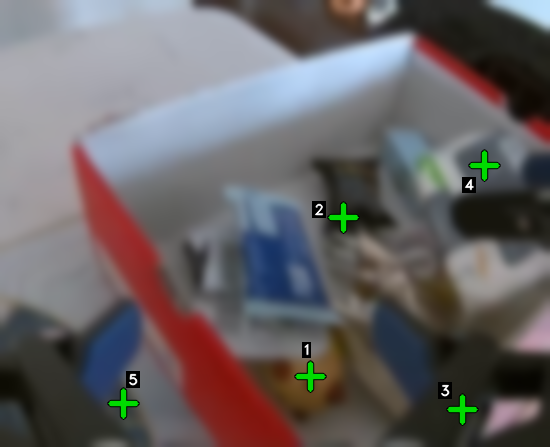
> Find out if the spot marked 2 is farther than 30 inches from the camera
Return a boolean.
False
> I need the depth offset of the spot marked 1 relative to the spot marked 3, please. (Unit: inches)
Roughly 6.8 inches
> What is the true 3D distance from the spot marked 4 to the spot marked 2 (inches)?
Roughly 4.4 inches
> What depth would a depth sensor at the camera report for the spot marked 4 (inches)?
Roughly 11.0 inches
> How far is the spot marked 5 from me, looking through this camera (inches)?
Roughly 10.5 inches
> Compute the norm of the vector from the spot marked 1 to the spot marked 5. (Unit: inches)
Roughly 4.3 inches
